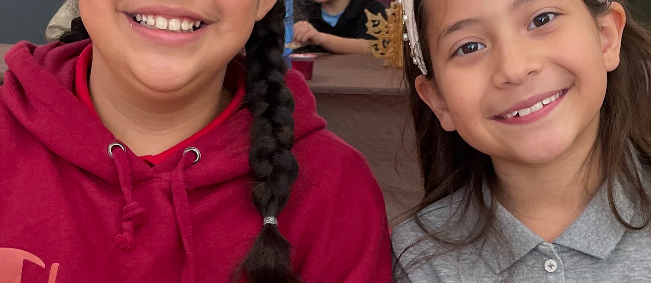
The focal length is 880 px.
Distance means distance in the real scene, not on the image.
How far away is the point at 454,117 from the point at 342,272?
0.23m

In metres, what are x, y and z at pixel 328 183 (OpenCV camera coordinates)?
(0.00, 0.05, 1.01)

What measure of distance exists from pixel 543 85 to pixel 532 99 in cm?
2

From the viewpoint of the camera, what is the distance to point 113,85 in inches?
41.4

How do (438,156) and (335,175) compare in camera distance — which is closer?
(335,175)

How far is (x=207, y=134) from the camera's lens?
1.03 m

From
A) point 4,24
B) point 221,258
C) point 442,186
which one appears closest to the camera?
point 221,258

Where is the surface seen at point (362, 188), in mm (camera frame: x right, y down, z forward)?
(44, 55, 1025)

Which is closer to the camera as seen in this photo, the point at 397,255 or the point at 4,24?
the point at 397,255

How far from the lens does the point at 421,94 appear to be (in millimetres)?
1109

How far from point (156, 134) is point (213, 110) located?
8 centimetres

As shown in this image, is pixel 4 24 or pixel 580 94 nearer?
pixel 580 94

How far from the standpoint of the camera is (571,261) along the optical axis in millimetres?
1018

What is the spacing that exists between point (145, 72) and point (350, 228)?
0.93 feet

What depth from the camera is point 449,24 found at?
1.00m

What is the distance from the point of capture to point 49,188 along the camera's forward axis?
97 cm

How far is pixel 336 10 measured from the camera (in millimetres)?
2862

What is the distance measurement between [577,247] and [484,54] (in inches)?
9.8

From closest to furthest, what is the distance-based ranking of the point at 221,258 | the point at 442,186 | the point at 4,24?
the point at 221,258 < the point at 442,186 < the point at 4,24

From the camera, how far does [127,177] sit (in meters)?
0.97

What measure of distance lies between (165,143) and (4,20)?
12.9 feet

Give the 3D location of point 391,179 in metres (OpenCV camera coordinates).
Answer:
(0.16, 0.09, 2.16)

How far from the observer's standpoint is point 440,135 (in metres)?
1.19
